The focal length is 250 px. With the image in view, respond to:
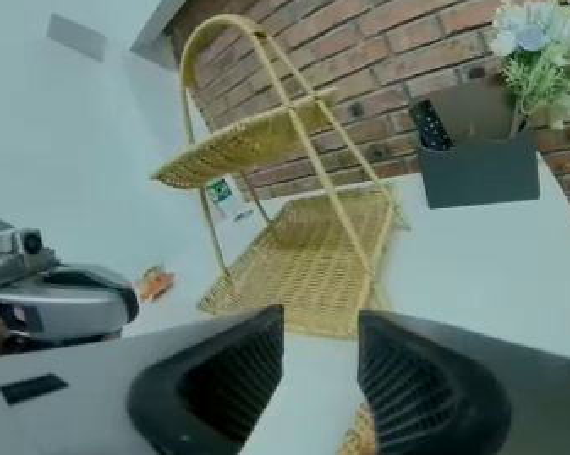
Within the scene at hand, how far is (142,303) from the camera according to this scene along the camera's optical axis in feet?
1.805

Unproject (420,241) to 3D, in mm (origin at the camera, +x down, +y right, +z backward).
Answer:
(23, 177, -312)

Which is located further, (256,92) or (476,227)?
(256,92)

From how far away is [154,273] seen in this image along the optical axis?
0.543m

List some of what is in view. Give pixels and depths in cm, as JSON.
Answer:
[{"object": "basket", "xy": [305, 249], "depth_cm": 39.1}]

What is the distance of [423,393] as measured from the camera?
6.7 cm

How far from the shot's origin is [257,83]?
68.0 centimetres

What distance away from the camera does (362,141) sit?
60.7cm

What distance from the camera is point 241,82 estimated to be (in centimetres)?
70.9

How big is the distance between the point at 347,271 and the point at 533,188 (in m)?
0.266

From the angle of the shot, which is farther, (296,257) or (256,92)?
(256,92)

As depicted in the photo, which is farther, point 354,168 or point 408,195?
point 354,168

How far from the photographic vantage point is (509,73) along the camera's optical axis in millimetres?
202

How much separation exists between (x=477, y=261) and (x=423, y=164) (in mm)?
157

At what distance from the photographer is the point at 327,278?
312 millimetres

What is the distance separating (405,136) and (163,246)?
835mm

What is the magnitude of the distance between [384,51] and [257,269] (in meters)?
0.515

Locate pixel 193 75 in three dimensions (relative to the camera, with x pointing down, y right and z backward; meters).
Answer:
(-0.184, -0.120, -0.279)
